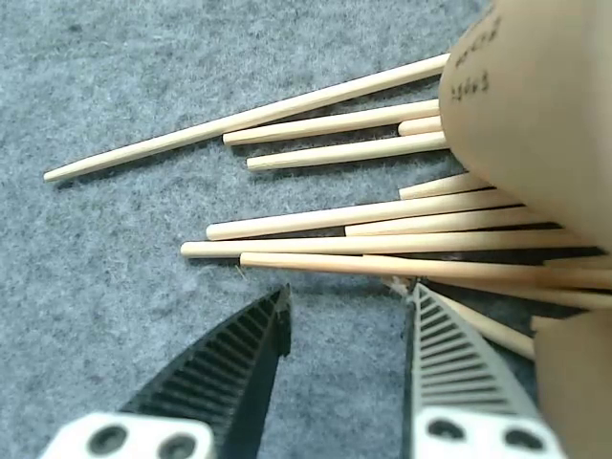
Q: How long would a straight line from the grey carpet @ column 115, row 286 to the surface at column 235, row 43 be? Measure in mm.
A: approx. 101 millimeters
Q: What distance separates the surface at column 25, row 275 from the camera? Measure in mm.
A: approx. 169 millimeters
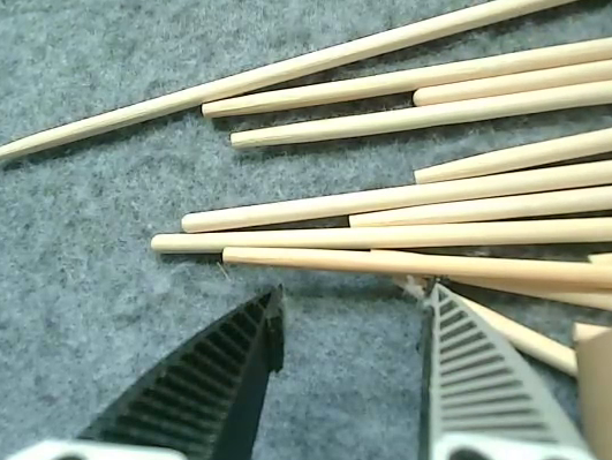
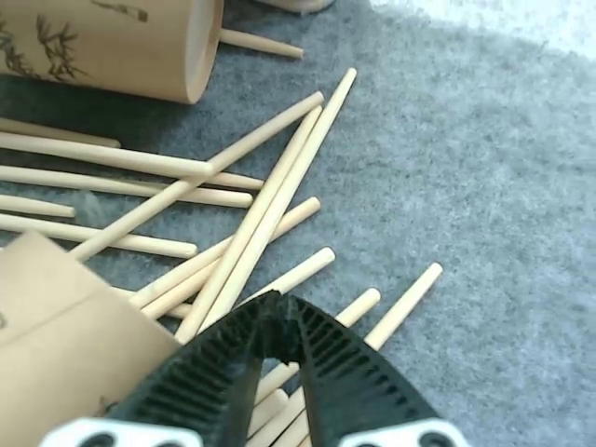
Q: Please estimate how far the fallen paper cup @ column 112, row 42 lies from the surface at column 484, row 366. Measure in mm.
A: approx. 164 millimeters
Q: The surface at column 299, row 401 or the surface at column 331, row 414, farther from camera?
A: the surface at column 299, row 401
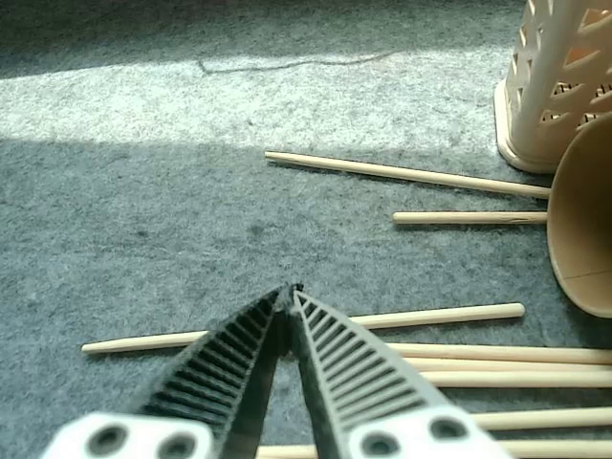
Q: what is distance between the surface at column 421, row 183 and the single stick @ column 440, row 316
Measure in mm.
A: approx. 75 millimeters
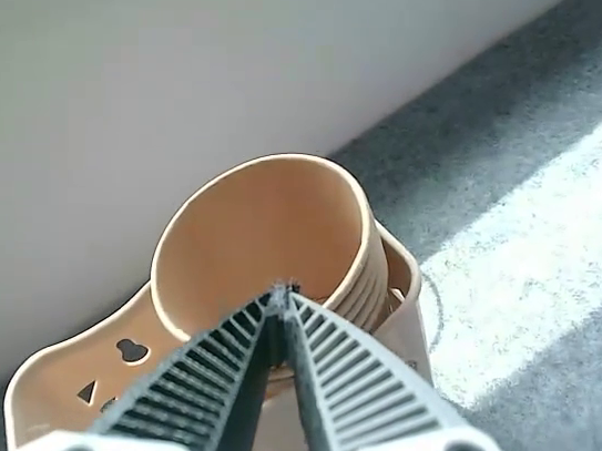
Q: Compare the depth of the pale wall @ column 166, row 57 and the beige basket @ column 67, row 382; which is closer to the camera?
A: the beige basket
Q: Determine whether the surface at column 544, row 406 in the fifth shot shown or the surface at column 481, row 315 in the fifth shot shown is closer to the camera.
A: the surface at column 544, row 406 in the fifth shot shown
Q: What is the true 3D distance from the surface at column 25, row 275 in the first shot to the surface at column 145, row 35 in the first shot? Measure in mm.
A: approx. 106 millimeters
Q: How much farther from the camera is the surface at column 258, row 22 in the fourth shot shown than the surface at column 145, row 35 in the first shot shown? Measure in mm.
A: 156 millimeters
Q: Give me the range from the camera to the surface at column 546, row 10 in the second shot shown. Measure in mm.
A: approx. 138 millimeters
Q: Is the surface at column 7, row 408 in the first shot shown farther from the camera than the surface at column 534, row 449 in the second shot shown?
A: yep
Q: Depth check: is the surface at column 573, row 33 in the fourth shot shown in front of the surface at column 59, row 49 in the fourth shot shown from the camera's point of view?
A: yep
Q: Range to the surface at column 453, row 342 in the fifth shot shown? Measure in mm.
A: approx. 310 millimeters
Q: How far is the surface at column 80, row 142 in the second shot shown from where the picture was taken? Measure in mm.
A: approx. 165 millimeters
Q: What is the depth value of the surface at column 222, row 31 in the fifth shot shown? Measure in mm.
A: approx. 350 millimeters
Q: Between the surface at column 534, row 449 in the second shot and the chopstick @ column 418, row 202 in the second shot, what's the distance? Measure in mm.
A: approx. 77 millimeters
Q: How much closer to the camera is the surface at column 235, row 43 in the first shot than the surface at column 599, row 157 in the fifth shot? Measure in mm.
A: 207 millimeters
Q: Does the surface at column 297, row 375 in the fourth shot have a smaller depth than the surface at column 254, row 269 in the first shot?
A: nope
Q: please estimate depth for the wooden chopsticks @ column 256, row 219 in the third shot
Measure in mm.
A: approx. 150 millimeters
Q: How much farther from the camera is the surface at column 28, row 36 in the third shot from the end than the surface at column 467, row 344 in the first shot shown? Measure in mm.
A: 35 millimeters
